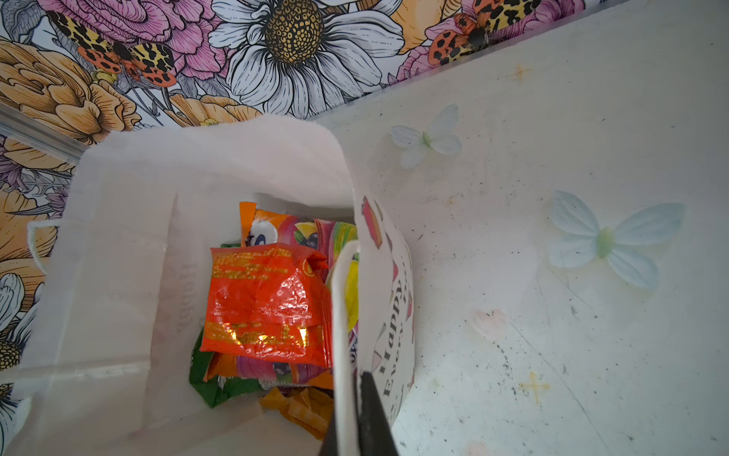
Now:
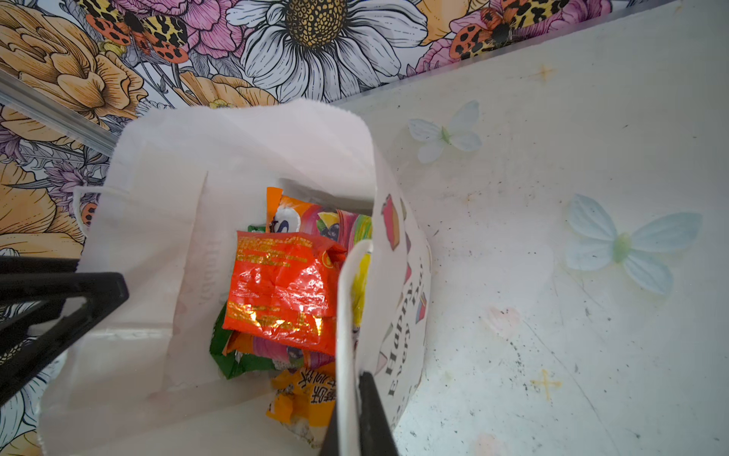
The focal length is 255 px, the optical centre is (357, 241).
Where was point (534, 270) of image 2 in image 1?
[518, 270]
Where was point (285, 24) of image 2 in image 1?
[265, 43]
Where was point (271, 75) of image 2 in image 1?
[257, 92]
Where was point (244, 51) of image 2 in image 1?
[229, 71]
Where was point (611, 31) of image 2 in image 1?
[584, 28]
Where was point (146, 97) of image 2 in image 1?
[140, 121]
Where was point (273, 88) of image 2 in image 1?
[260, 104]
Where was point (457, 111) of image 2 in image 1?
[437, 116]
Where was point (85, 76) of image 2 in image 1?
[82, 105]
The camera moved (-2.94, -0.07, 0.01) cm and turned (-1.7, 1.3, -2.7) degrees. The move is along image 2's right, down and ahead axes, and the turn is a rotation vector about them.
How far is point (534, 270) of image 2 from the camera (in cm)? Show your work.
Same point in image 1: (518, 270)
Lens distortion: small
Corrected for the turn = (518, 270) rotated by (1.7, -1.3, 2.7) degrees = (508, 269)
Disparity in x = 508 − 534 = -26 px
Pixels from centre = 508 − 357 = 151 px
Depth = (focal length × move right − pixels from centre × move ahead) ÷ disparity = (255 × (-2.94) − 151 × 0.01) ÷ (-26) = (-749.7 − 1.51) ÷ (-26) = -751.21 ÷ (-26) = 28.9 cm
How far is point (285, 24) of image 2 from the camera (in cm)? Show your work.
Same point in image 1: (265, 43)
Lens distortion: small, but non-square pixels can throw off triangulation
Depth ≈ 39.0 cm
